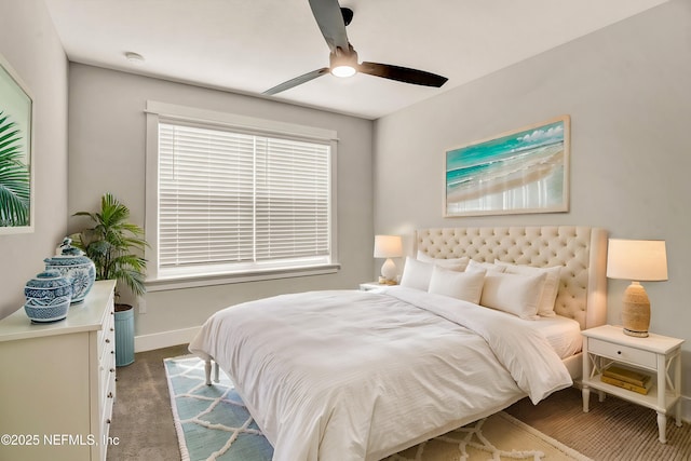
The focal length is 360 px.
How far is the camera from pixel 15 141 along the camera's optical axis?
170 centimetres

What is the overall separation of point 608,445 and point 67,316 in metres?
3.02

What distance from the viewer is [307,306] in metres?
2.78

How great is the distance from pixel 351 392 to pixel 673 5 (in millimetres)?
3216

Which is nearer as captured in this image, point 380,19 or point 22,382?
point 22,382

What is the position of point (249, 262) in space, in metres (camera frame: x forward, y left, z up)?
(4.27, 1.15, -0.39)

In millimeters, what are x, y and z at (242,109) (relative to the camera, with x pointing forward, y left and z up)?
(4168, 1208, 1416)

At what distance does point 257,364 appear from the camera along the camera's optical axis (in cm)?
197

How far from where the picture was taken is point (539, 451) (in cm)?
202

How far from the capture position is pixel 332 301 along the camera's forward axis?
2932 mm

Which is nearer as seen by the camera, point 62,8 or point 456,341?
point 456,341

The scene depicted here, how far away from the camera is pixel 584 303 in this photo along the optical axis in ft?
9.04

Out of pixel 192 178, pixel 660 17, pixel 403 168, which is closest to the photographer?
pixel 660 17

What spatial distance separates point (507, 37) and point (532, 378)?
256 centimetres

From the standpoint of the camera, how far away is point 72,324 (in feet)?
5.10

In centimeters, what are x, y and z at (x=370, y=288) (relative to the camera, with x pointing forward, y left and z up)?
(431, -31, -71)

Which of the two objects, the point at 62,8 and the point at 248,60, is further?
the point at 248,60

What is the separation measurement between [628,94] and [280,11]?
261 centimetres

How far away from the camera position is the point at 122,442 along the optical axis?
212 centimetres

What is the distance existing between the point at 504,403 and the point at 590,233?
1.56 metres

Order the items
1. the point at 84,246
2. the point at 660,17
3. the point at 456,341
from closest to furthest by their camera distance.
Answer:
the point at 456,341
the point at 660,17
the point at 84,246

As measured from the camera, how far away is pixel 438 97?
164 inches

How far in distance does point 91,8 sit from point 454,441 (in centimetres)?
373
